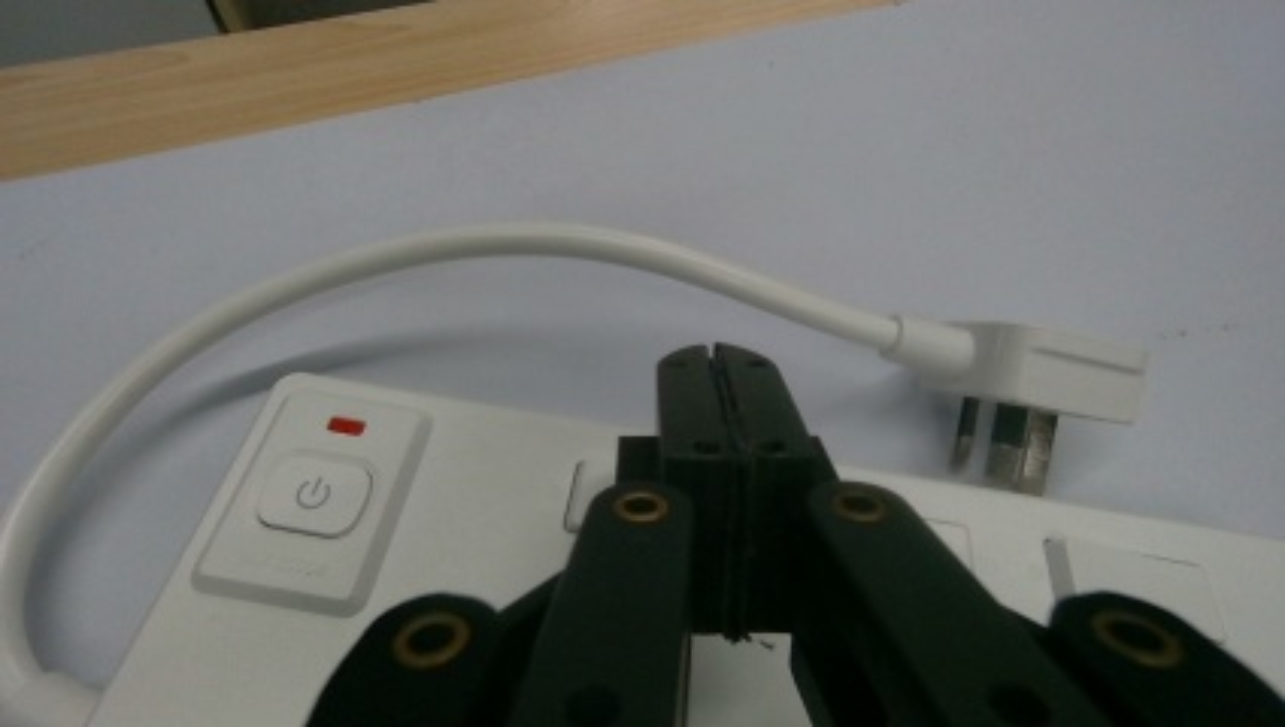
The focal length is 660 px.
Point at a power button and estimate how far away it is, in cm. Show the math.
Pixel: (313, 495)
Opposite edges: (265, 486), (363, 504)
Size in the image = sqrt((363 - 265)^2 + (504 - 486)^2) = 100 px
Physical size ≈ 1.8 cm
Depth = focal length * physical size / size in the image = 660 * 1.8 / 100 = 11.9 cm
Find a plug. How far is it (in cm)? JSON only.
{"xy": [1050, 374], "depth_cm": 13.2}
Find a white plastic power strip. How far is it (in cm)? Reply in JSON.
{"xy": [398, 495], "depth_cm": 11.7}
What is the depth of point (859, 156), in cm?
22.0
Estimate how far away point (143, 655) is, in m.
0.101
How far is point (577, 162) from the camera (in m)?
0.208
